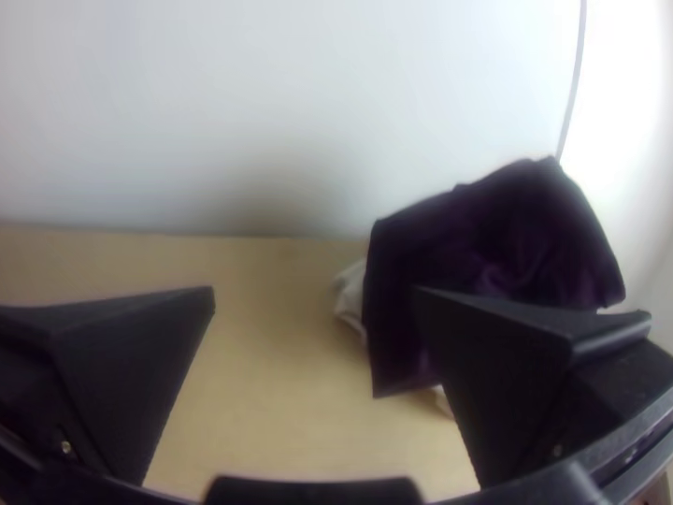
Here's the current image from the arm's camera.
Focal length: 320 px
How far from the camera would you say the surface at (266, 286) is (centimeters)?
47.4 centimeters
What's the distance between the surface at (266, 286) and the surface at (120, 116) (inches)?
18.4 inches
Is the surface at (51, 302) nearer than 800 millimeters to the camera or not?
Yes
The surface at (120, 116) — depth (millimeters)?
504 millimeters
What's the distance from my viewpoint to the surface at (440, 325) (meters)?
0.093 meters
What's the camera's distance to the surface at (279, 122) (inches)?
21.7 inches
